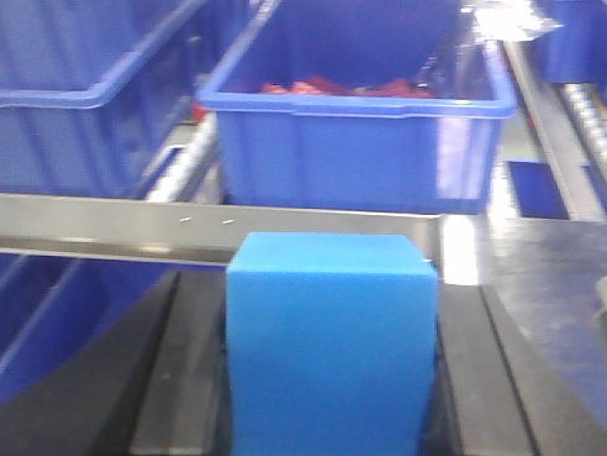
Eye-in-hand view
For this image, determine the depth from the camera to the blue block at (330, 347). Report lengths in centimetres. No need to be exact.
Roughly 10 cm

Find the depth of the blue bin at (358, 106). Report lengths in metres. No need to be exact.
Roughly 0.63 m

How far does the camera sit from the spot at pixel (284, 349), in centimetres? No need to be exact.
Roughly 10 cm

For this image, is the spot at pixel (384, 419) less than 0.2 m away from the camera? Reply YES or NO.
YES

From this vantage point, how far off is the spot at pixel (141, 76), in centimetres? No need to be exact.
Roughly 79 cm

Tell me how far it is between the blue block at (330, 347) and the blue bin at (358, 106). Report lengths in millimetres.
Roughly 555 mm

